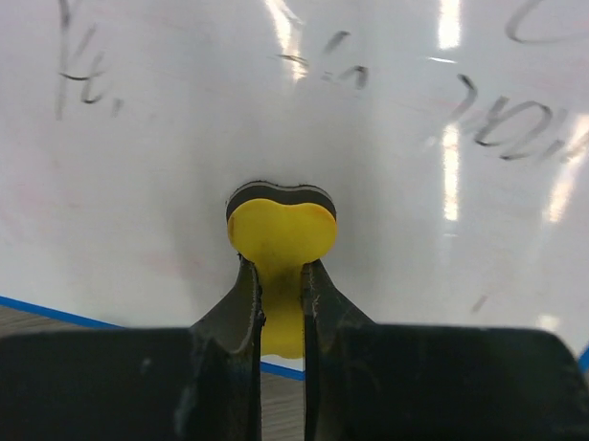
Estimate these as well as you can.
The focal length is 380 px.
Seen from the camera, the spot at (174, 224) lies at a depth of 151 mm.
In camera coordinates, the yellow eraser @ (282, 231) has a depth of 125 mm.
Checking the spot at (340, 154) against the spot at (246, 323), the one with less depth is the spot at (246, 323).
Looking through the camera, the spot at (471, 229) is about 152 mm away.
The range from the camera to the spot at (85, 76) is 129 mm.
Relative to the camera, the spot at (479, 253) sits at a depth of 156 mm.
The camera is separated from the spot at (124, 221) by 150 mm.
The straight-line distance between the spot at (340, 154) and the yellow eraser @ (282, 231) is 39 mm.
